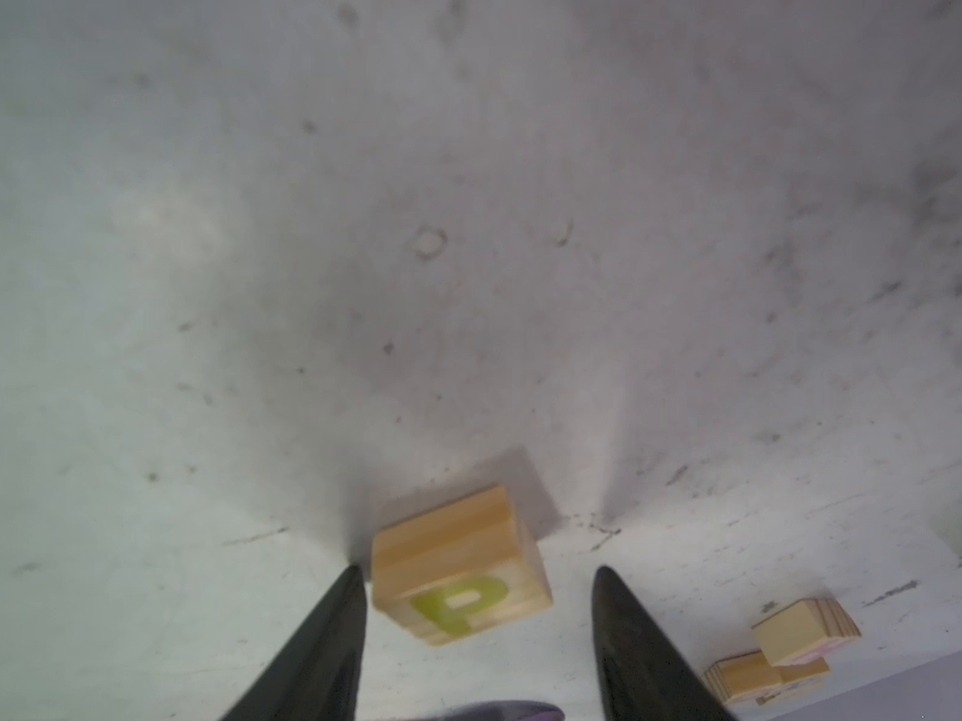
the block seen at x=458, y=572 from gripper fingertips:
0.9 inches
